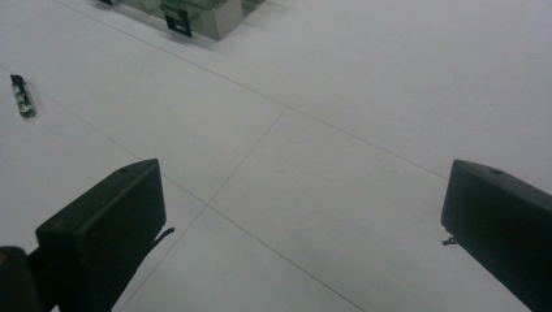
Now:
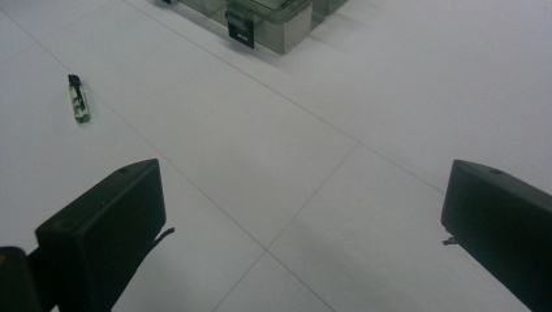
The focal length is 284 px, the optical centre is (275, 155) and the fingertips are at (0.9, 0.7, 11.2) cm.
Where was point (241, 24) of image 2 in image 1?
[175, 14]
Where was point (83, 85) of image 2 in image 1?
[27, 84]
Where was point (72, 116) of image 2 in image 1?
[16, 111]
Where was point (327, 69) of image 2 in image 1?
[260, 49]
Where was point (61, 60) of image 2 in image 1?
[4, 62]
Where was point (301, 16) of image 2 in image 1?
[230, 3]
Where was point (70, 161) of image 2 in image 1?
[18, 153]
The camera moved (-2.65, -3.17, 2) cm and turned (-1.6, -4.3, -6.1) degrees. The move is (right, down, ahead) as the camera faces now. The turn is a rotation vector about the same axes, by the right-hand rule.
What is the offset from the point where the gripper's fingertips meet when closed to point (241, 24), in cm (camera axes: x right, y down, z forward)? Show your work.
Same point in image 1: (175, 14)
Lens distortion: small
With the camera's turn undone = (175, 14) rotated by (1.6, 4.3, 6.1) degrees = (213, -2)
Disparity in x = 213 - 241 = -28 px
Pixels from centre = 213 - 275 = -62 px
Depth = (focal length * move right - pixels from centre * move ahead) / disparity = (284 * (-2.65) - (-62) * 2) / (-28) = (-752.6 - (-124)) / (-28) = -628.6 / (-28) = 22.4 cm
Right of the camera = (x - centre x) * depth / focal length = (241 - 275) * 22.4 / 284 = -2.7 cm
Down from the camera = (y - centre y) * depth / focal length = (24 - 155) * 22.4 / 284 = -10.3 cm
From the fingertips = (right, down, depth) - fingertips = (-2.7, -10.3, 22.4) - (0.9, 0.7, 11.2) = (-3.6, -11.0, 11.2) cm
Would the fingertips close on that exact spot? no
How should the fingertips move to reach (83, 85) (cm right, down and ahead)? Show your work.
Same point in image 1: (27, 84)
Lens distortion: small
With the camera's turn undone = (27, 84) rotated by (1.6, 4.3, 6.1) degrees = (69, 56)
Disparity in y = 56 - 85 = -29 px
Pixels from centre = 56 - 155 = -99 px
Depth = (focal length * move down - pixels from centre * move ahead) / disparity = (284 * (-3.17) - (-99) * 2) / (-29) = (-900.28 - (-198)) / (-29) = -702.28 / (-29) = 24.2 cm
Right of the camera ~ -16.6 cm
Down from the camera ~ -6.0 cm
From the fingertips = (right, down, depth) - fingertips = (-16.6, -6.0, 24.2) - (0.9, 0.7, 11.2) = (-17.5, -6.7, 13.0) cm
Would the fingertips close on that exact spot? no
